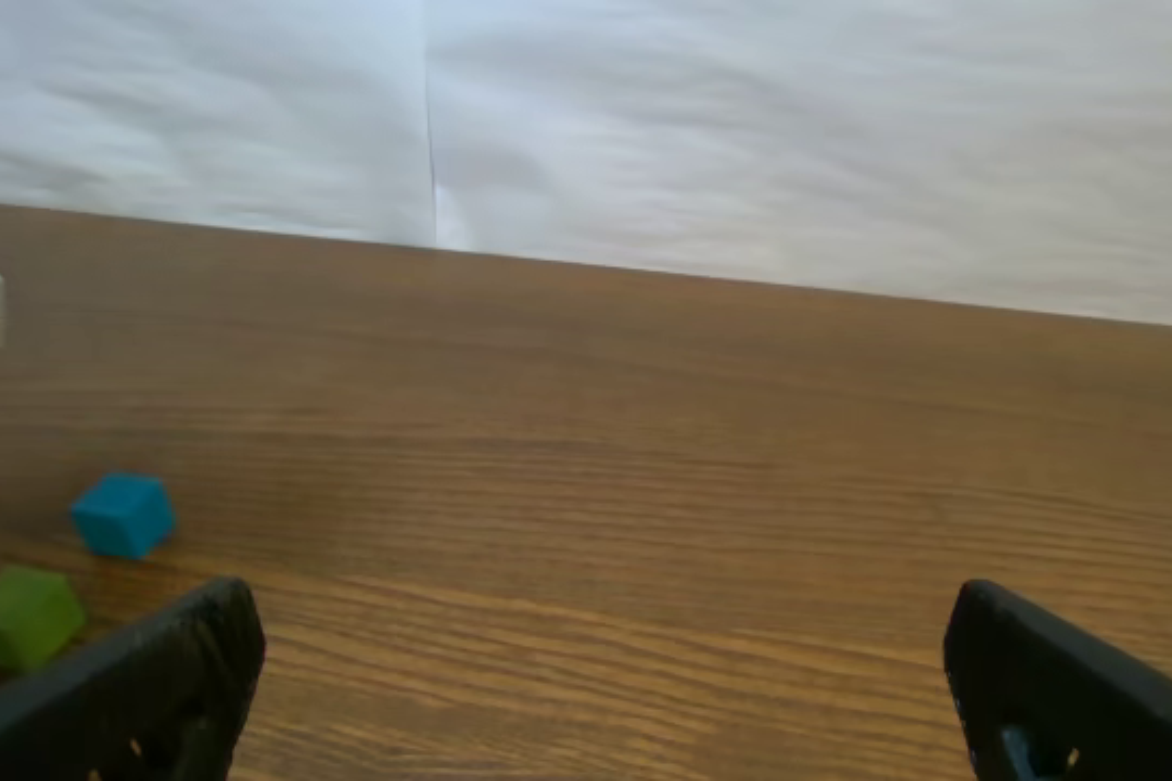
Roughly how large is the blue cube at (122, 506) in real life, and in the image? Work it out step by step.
Real span ≈ 3.8 cm
Edges: (122, 474), (122, 556)
Span in the image = 556 − 474 = 82 px
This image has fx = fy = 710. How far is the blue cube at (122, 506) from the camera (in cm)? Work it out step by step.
Depth = focal length × real span / span in the image = 710 × 3.8 / 82 = 32.9 cm
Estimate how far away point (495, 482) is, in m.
0.382
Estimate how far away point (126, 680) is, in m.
0.075
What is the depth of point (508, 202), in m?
0.619
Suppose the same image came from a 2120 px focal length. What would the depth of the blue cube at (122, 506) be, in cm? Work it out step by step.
Depth = focal length × real span / span in the image = 2120 × 3.8 / 82 = 98.2 cm
